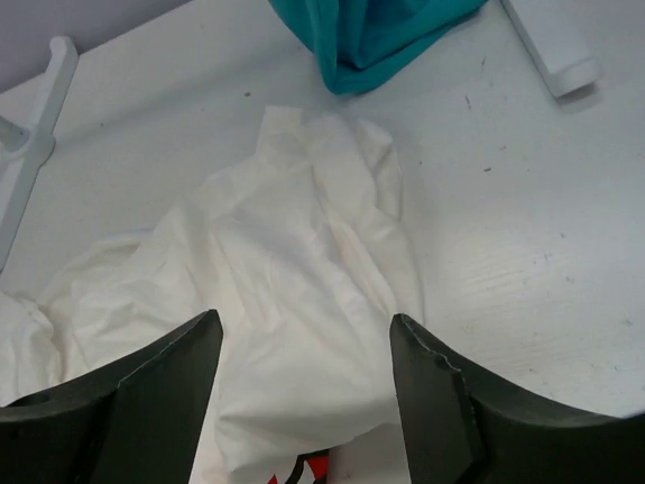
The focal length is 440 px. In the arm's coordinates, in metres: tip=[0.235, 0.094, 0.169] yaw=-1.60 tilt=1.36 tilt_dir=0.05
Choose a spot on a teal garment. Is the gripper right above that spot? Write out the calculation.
Teal garment: at (361, 42)
Spot straight below the gripper: (371, 377)
Gap right in the image ≈ -0.009 m
Gap up in the image ≈ 0.322 m
Image right, in the arm's axes = (cos(yaw), sin(yaw)) = (cos(-1.60), sin(-1.60)) = (-0.029, -1.000)
Image up, in the arm's axes = (-sin(yaw), cos(yaw)) = (1.000, -0.029)
Move = gap right × image right + gap up × image up = -0.009 × (-0.029, -1.000) + 0.322 × (1.000, -0.029) = (0.322, 0.000) m
New position = tip + move = (0.235, 0.094) + (0.322, 0.000) = (0.557, 0.094) m
Length of the move = √(0.322² + 0.000²) = 0.322 m
Lined up (within 0.02 m)? 0.322 ≥ 0.02, so no
